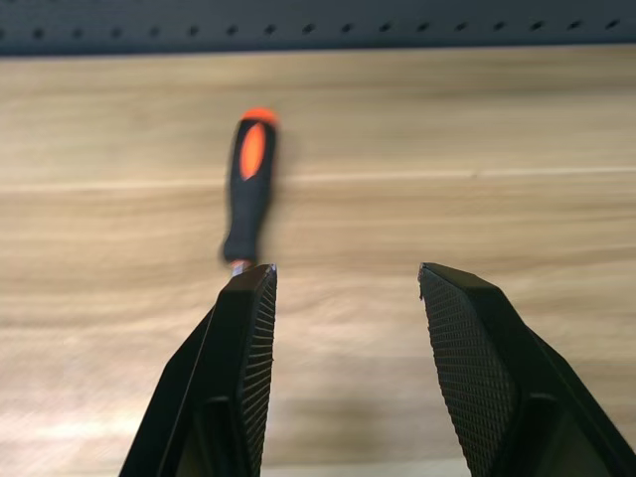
1. Distance of the surface at <242, 222> from the lens in centimetres?
19.2 centimeters.
2. Which of the two, the surface at <46, 183> or the surface at <84, 452>, is further from the camera?
The surface at <46, 183>.
3. I want to know how far the surface at <44, 162> is from the camera. Use centimetres.
22.6 centimeters.
